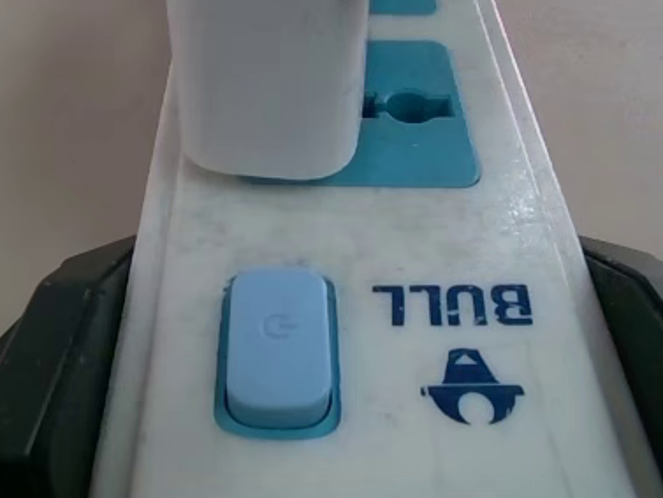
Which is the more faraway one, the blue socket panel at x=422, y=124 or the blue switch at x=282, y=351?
The more distant is the blue socket panel.
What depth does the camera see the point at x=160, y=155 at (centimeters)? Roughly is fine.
Approximately 10 centimeters.
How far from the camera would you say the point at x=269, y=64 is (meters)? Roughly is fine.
It's roughly 0.08 meters from the lens.
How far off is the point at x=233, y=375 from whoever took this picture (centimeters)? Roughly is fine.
Approximately 7 centimeters.
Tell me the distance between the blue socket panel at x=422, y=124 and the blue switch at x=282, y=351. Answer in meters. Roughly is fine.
roughly 0.05 meters
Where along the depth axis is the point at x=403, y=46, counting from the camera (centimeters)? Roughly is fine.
The point at x=403, y=46 sits about 12 centimeters away.
